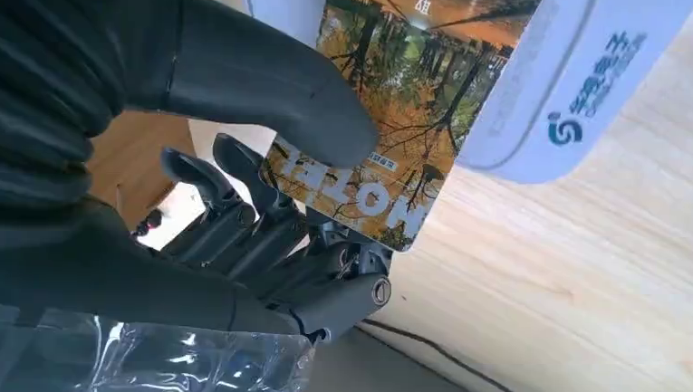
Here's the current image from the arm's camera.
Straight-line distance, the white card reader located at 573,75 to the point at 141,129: 22.3 centimetres.
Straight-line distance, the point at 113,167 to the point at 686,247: 27.8 centimetres.
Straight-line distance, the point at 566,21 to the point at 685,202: 9.1 centimetres.
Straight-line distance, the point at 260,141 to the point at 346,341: 23.8 centimetres.
